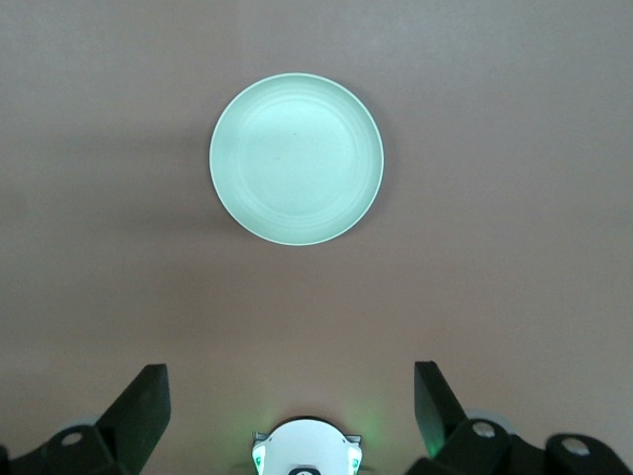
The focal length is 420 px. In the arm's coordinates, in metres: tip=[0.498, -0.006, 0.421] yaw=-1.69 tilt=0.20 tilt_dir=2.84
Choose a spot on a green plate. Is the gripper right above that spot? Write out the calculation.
Green plate: at (294, 158)
Where the gripper would land: (319, 167)
Offset right in the image ≈ -0.033 m
Offset up in the image ≈ 0.013 m
Image right, in the arm's axes = (cos(yaw), sin(yaw)) = (cos(-1.69), sin(-1.69)) = (-0.119, -0.993)
Image up, in the arm's axes = (-sin(yaw), cos(yaw)) = (0.993, -0.119)
Move = offset right × image right + offset up × image up = -0.033 × (-0.119, -0.993) + 0.013 × (0.993, -0.119) = (0.017, 0.031) m
Goal = tip + move = (0.498, -0.006) + (0.017, 0.031) = (0.515, 0.025) m
Length of the move = √(0.017² + 0.031²) = 0.035 m
Lined up (within 0.02 m)? 0.035 ≥ 0.02, so no
